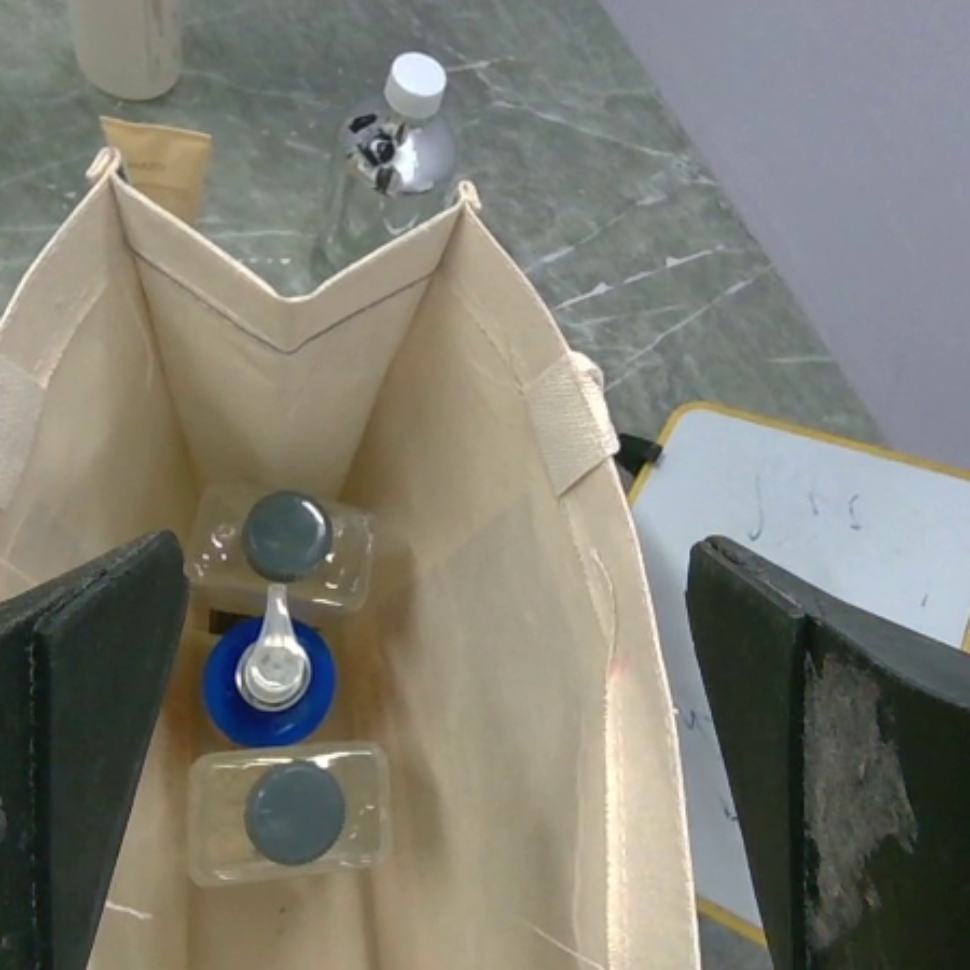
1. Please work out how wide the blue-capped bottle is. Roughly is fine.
5 centimetres
